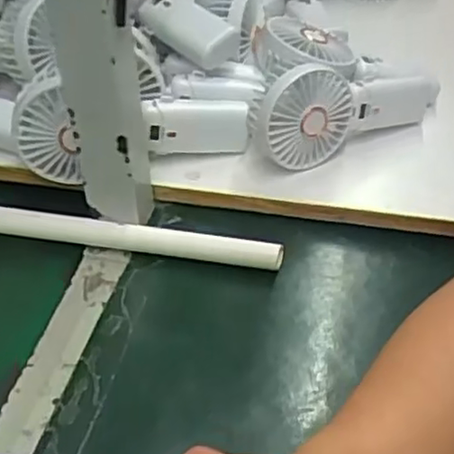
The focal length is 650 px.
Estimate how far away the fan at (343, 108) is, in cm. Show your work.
Edges: (261, 150), (431, 78)
True size ≈ 16.7 cm
Apparent size = √((431 − 261)² + (150 − 78)²) = 185 px
Depth = focal length × true size ÷ apparent size = 650 × 16.7 ÷ 185 = 58.7 cm
